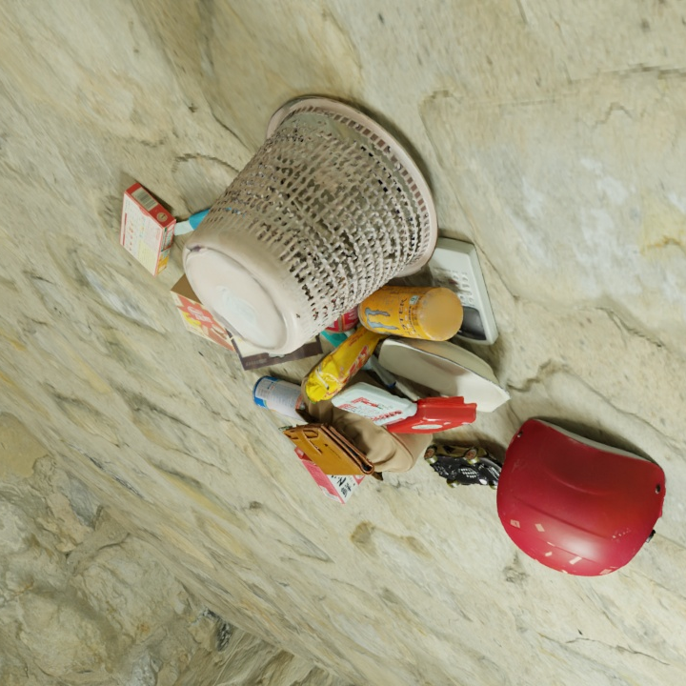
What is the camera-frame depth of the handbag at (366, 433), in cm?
127.9
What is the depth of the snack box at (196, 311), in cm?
126.0
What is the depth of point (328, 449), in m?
1.240
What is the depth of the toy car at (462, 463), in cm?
125.8
